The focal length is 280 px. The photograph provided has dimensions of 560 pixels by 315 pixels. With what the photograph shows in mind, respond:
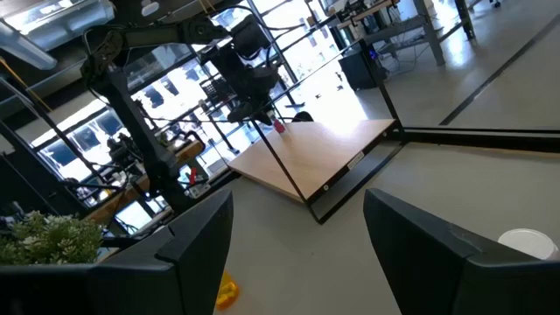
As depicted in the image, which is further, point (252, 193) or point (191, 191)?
point (191, 191)

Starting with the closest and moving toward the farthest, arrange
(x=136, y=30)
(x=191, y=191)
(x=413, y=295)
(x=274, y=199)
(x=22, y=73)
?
(x=413, y=295) → (x=274, y=199) → (x=136, y=30) → (x=191, y=191) → (x=22, y=73)

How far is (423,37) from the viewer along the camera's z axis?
274.5cm

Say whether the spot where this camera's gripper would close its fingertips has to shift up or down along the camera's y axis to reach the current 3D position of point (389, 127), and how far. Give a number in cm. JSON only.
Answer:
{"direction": "up", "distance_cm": 6.3}

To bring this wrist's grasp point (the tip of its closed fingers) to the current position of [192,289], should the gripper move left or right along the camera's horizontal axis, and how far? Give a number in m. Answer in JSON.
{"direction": "left", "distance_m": 0.032}

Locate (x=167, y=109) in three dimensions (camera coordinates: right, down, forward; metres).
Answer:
(-1.060, -0.449, 2.654)

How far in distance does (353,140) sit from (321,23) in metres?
2.82

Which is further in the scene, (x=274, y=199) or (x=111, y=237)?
(x=111, y=237)

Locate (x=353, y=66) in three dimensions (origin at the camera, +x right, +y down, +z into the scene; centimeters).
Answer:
(70.2, -92.6, 293.0)

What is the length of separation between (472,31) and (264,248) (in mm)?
3147

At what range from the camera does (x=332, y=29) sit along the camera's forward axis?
2.97m

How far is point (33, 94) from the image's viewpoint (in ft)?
7.13

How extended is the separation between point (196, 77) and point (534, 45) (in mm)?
2532

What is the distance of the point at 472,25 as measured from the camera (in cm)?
274.1

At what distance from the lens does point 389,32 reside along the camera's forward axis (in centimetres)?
272.9

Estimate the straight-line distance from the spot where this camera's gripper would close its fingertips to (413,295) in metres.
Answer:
0.04

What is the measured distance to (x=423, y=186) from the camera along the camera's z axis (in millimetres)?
323

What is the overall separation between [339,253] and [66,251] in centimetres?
37.3

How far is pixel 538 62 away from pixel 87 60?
2.16 m

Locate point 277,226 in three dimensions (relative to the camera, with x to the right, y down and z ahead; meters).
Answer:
(-0.009, 0.097, 0.422)

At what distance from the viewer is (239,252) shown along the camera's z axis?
417 mm

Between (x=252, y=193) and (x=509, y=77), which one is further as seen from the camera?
(x=509, y=77)

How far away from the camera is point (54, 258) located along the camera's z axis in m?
0.39

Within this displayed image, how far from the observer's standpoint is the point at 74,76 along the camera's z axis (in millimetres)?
2229

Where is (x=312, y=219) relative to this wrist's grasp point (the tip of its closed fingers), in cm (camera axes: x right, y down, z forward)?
(2.8, 6.1, 28.1)

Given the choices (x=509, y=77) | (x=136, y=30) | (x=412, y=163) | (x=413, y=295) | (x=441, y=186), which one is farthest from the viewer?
(x=509, y=77)

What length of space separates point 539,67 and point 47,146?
3250 millimetres
